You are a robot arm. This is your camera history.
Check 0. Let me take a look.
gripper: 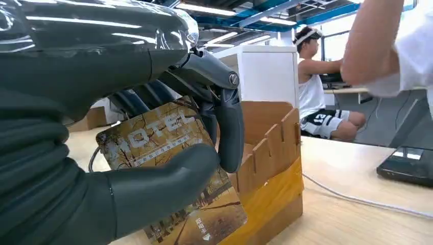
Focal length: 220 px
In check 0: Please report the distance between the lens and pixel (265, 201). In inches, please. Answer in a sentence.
The z-distance from the camera to pixel (265, 201) is 8.1in.
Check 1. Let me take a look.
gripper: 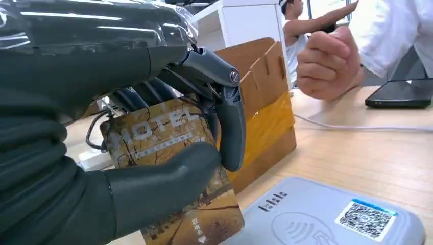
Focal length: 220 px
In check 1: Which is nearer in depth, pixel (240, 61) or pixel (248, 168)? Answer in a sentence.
Measured from the camera, the closer of pixel (240, 61) and pixel (248, 168) is pixel (248, 168).
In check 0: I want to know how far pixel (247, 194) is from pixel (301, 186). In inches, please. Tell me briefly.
Straight-line distance, pixel (247, 194) to pixel (301, 186): 3.1in.
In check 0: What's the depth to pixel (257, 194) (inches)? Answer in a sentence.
Pixel (257, 194) sits 7.8in from the camera.
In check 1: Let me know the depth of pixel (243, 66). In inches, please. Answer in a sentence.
Pixel (243, 66) appears at a camera distance of 10.9in.
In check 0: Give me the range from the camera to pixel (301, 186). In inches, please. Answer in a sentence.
Looking through the camera, pixel (301, 186) is about 9.3in away.
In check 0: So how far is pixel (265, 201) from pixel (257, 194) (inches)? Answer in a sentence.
The segment joining pixel (265, 201) and pixel (257, 194) has a length of 0.6in.
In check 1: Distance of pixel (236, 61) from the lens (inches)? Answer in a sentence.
In camera coordinates, pixel (236, 61) has a depth of 11.0in.
